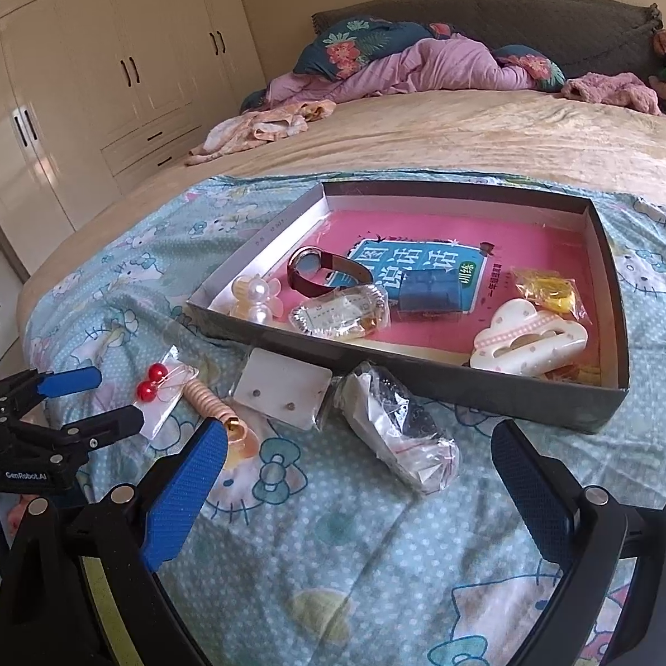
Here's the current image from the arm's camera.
object width the crumpled plastic bag seen at (399, 432): 1.3 inches.
the white earring card seen at (284, 396) vs the open box seen at (463, 393) closest: The open box.
which farther the crumpled plastic bag seen at (399, 432) or the watch seen at (323, 272): The watch.
spatial distance the watch seen at (323, 272) to the crumpled plastic bag seen at (399, 432): 7.0 inches.
